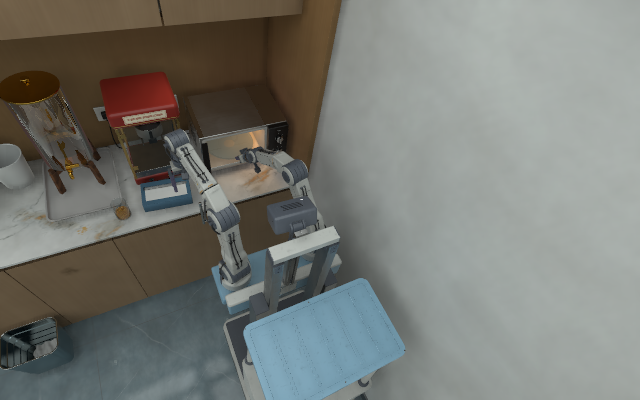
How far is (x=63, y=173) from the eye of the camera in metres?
1.800

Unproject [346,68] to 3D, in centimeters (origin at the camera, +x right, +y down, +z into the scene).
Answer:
(9.9, -48.9, 132.6)

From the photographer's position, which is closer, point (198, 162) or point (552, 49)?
point (552, 49)

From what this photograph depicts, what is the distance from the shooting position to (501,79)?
2.548 ft

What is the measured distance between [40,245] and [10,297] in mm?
352

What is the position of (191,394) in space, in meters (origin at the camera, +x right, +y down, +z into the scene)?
(-0.740, 1.120, 2.051)

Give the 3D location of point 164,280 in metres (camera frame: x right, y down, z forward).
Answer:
(-0.949, 0.491, 2.175)

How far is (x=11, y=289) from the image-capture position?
1630 millimetres

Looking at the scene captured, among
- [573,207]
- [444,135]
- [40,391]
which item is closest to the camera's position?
[573,207]

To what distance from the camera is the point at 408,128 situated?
3.614 ft

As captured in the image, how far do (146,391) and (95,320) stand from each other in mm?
559

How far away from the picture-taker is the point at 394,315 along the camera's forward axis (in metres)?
1.522

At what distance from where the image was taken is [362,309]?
1.313m

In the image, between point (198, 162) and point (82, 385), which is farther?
point (82, 385)

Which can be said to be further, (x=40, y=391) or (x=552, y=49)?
(x=40, y=391)

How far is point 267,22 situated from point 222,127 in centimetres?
58.0

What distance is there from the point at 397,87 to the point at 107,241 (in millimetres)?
1462

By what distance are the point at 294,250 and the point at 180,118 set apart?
131.1 centimetres

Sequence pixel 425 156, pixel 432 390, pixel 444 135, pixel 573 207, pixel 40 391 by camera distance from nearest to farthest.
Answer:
pixel 573 207 → pixel 444 135 → pixel 425 156 → pixel 432 390 → pixel 40 391

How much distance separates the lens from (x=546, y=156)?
734 millimetres

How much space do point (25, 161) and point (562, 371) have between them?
220.9 centimetres

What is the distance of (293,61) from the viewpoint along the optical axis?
166.4 centimetres

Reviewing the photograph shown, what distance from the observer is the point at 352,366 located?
119.1 cm
